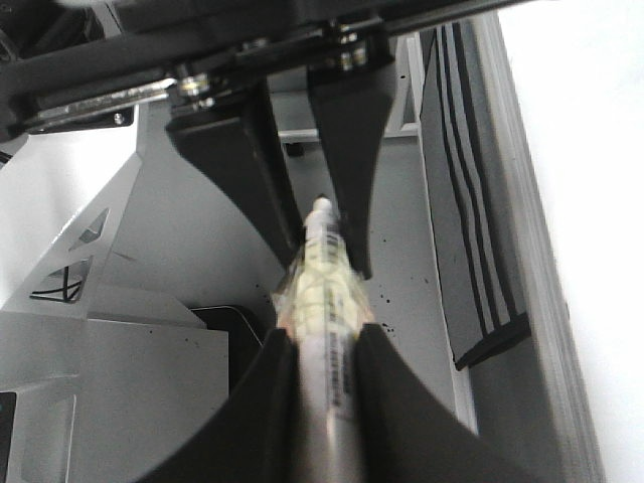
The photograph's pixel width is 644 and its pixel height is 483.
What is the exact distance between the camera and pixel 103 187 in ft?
1.441

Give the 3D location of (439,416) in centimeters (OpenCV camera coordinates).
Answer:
(1.8, 2.9, 7.7)

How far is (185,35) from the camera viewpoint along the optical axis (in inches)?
4.62

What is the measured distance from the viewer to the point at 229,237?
123.2 centimetres

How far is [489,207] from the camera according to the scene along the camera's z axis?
433 millimetres

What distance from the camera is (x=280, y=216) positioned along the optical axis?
141 millimetres

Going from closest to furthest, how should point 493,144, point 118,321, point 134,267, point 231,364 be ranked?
point 493,144
point 118,321
point 231,364
point 134,267

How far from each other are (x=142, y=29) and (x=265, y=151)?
0.041 meters

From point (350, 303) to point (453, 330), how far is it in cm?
51.2

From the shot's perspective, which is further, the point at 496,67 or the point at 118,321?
the point at 118,321

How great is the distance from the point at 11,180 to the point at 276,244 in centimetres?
42.5

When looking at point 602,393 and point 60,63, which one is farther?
point 602,393

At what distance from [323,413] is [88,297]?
0.551m

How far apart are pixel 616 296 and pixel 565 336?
32 mm

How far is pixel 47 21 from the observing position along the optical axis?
0.315m

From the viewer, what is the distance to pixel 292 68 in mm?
123

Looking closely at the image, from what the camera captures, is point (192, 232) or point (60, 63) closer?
point (60, 63)

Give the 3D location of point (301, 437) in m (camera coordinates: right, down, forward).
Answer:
(-0.004, 0.036, 0.087)

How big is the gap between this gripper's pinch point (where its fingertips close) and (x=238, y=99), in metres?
0.068

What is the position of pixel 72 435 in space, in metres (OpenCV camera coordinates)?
(-0.253, 0.204, 0.497)

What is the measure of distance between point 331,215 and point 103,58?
77 millimetres

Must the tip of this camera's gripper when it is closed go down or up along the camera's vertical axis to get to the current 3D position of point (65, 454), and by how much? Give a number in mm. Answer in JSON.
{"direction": "down", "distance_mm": 185}

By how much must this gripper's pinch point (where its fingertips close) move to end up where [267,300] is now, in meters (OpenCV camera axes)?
(-0.140, 0.131, 1.045)

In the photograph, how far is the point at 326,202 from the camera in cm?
16.9

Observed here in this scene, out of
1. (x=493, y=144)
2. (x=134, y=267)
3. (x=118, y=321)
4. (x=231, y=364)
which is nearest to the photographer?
(x=493, y=144)

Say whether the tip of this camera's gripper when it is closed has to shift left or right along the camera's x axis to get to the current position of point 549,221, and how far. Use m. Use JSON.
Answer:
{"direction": "right", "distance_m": 0.122}

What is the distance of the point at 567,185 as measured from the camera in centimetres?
26.8
